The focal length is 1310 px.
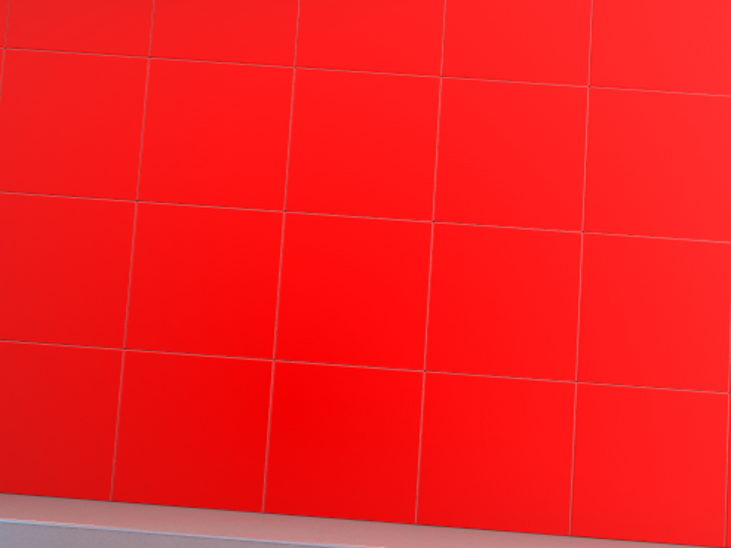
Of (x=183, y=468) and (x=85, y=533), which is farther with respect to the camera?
(x=183, y=468)

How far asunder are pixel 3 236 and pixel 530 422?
1859 millimetres

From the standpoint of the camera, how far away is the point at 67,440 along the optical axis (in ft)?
14.1

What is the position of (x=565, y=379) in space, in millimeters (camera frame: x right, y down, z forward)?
(656, 348, 4411)

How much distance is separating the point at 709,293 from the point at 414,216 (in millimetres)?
1006

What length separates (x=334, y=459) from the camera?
4.34 metres

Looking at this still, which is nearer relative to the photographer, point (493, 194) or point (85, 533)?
point (85, 533)

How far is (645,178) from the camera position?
14.7ft

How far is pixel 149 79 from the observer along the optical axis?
443 cm

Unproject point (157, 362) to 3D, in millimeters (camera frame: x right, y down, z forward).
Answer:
(-689, 293, 4338)

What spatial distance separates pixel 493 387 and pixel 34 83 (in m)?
1.85

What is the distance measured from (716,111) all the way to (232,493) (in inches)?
81.5

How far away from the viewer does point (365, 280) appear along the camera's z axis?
441 centimetres

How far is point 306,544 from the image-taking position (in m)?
3.52

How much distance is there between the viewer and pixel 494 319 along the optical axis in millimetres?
4415

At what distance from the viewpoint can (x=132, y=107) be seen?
4.42 m

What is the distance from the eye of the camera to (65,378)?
432 cm

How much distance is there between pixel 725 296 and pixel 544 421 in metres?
0.73

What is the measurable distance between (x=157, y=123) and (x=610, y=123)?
1530 millimetres

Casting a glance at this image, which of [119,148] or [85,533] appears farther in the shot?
[119,148]

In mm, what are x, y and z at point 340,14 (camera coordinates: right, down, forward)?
(-87, -892, 4485)
